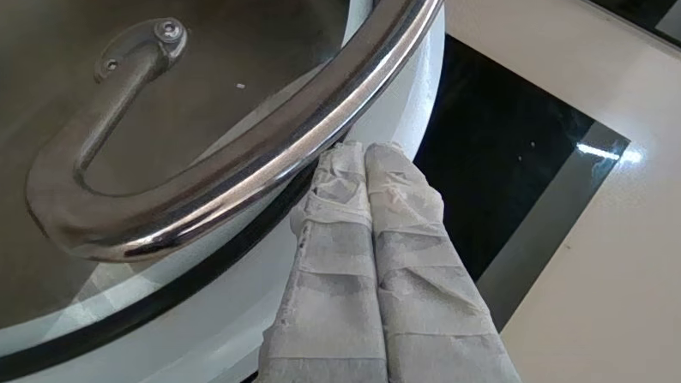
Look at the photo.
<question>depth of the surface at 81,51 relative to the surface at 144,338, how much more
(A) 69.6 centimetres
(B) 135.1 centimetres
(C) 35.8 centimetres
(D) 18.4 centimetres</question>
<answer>D</answer>
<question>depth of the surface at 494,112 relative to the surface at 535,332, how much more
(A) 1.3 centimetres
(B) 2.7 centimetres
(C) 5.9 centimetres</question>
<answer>C</answer>
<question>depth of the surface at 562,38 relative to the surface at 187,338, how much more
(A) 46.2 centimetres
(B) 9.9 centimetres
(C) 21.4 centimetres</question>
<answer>C</answer>
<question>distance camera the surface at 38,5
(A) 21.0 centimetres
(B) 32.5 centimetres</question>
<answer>B</answer>
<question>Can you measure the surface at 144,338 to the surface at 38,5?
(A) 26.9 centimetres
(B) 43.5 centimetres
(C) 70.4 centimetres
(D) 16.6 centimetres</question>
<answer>A</answer>
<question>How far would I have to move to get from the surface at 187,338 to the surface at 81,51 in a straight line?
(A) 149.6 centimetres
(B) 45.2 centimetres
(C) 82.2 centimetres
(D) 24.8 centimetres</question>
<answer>D</answer>
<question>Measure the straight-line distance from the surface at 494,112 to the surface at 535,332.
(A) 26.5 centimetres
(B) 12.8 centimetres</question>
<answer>B</answer>
